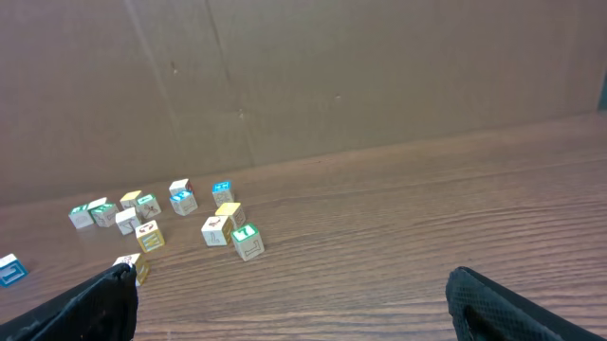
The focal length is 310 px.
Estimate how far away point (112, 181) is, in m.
0.707
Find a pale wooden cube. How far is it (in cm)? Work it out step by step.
Pixel: (218, 227)
Opposite edges: (217, 216), (217, 245)
Apparent size = 245 − 216 = 29 px
Actual size ≈ 4.0 cm
Depth = focal length × actual size / apparent size = 310 × 4.0 / 29 = 42.8 cm
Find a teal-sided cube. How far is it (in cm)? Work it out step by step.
Pixel: (245, 236)
Opposite edges: (241, 228), (255, 256)
Apparent size = √((255 − 241)² + (256 − 228)²) = 31 px
Actual size ≈ 4.0 cm
Depth = focal length × actual size / apparent size = 310 × 4.0 / 31 = 40.0 cm
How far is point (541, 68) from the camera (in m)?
0.538
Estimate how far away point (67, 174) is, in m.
0.710
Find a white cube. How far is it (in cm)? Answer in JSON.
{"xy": [127, 217], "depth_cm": 49.7}
